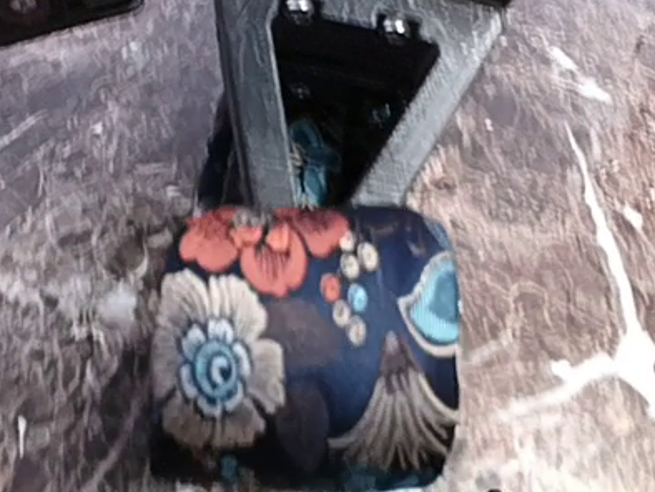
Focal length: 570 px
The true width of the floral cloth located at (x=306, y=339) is 4 centimeters.
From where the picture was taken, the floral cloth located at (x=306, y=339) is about 7 centimeters away.
